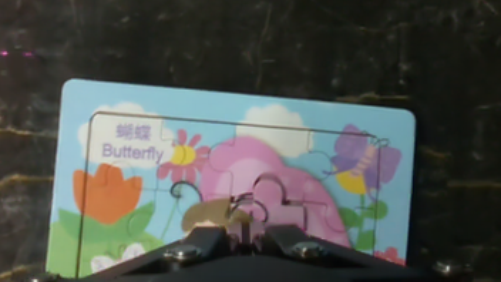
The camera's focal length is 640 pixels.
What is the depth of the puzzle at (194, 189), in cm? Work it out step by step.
Actual size ≈ 14.7 cm
Edges: (56, 177), (409, 208)
Size in the image = √((409 - 56)² + (208 - 177)²) = 354 px
Distance from the camera = focal length · actual size / size in the image = 640 · 14.7 / 354 = 26.6 cm
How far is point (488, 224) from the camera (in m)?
0.271
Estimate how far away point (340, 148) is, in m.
0.267
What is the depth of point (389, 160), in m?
0.267
